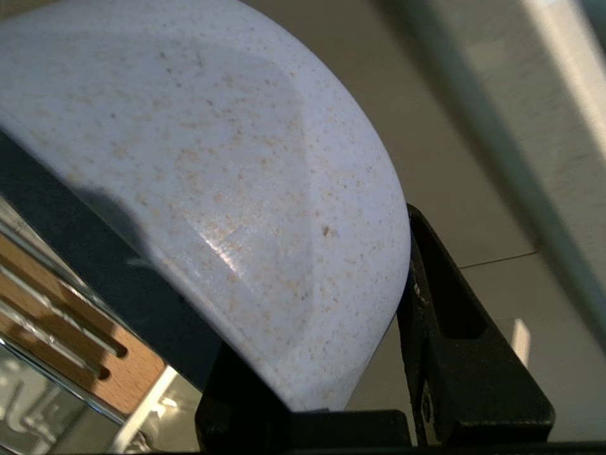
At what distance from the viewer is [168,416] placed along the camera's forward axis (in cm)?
34.7

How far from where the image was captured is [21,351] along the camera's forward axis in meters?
0.30

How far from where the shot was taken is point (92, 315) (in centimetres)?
32.6

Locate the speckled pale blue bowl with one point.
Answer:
(226, 190)

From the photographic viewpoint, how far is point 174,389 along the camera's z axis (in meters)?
0.35

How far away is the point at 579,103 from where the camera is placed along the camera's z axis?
0.413 feet

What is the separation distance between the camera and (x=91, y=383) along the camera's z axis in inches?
12.14

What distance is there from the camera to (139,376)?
320mm

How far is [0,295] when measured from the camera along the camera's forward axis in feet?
0.99
